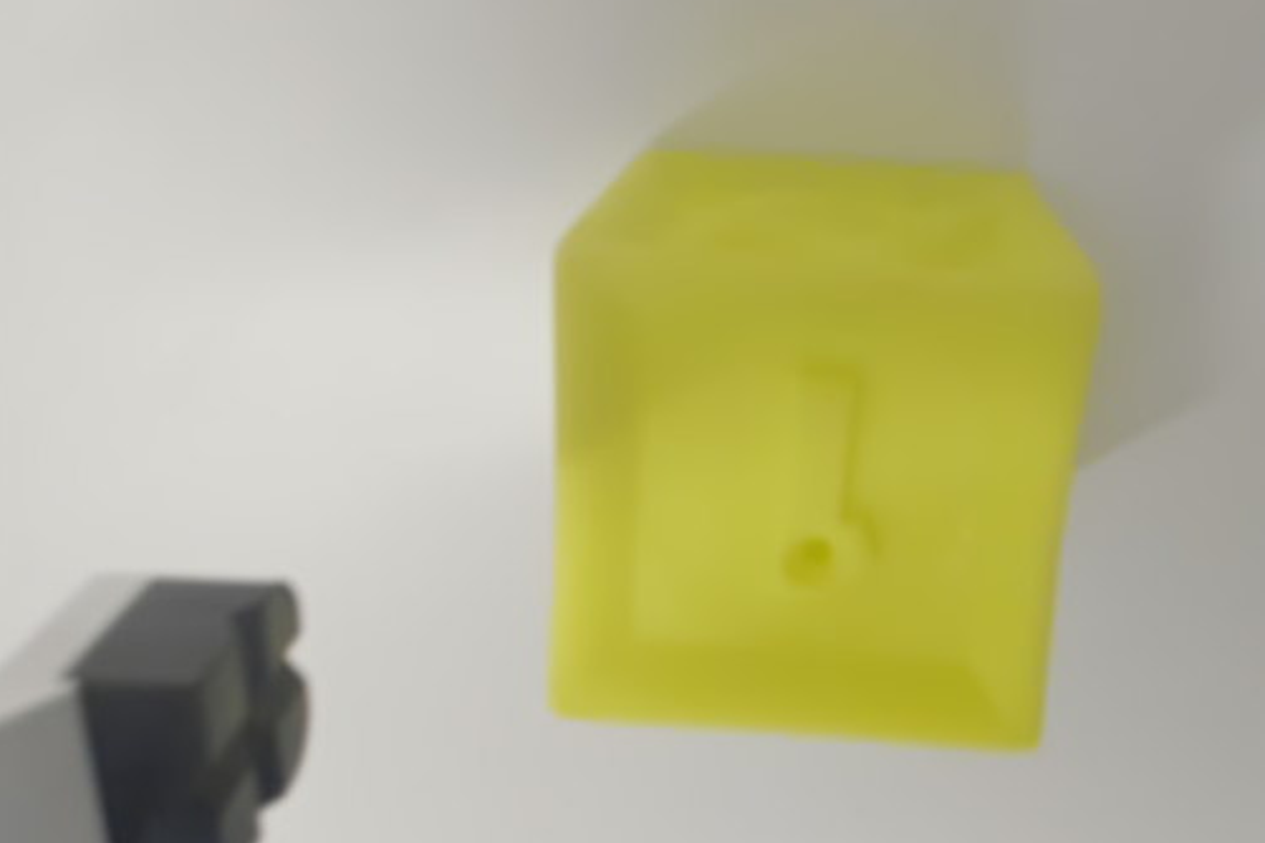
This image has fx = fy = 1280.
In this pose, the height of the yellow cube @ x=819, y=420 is 5 centimeters.
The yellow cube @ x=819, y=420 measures 5 centimeters across.
